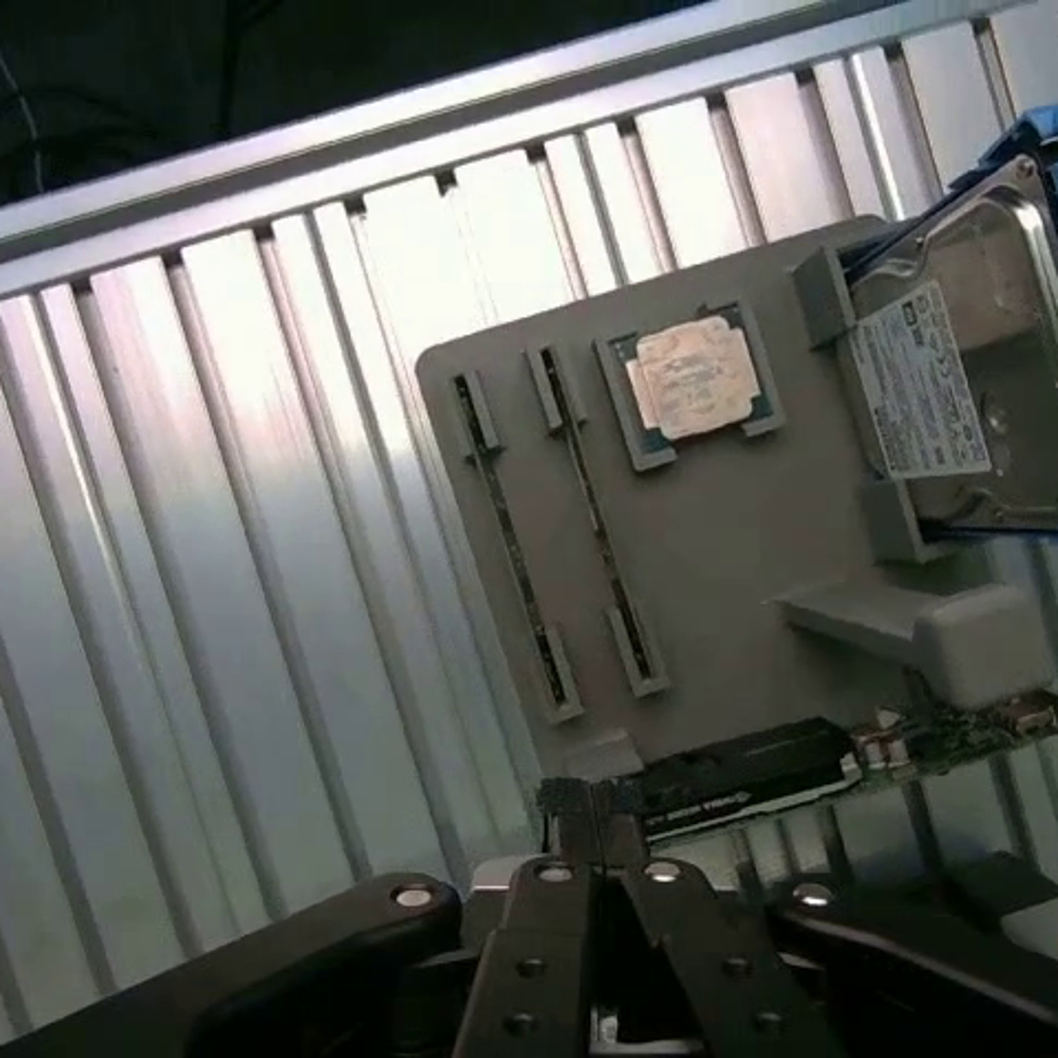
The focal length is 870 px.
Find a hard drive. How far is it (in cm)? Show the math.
Position in the image: (1001, 369)
Endpoints: (960, 196), (1046, 529)
Apparent size = sqrt((1046 - 960)**2 + (529 - 196)**2) = 344 px
True size ~ 10.0 cm
Depth = focal length * true size / apparent size = 870 * 10.0 / 344 = 25.3 cm
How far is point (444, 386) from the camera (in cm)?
33.8
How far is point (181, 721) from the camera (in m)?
0.366
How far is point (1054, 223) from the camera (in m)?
0.215
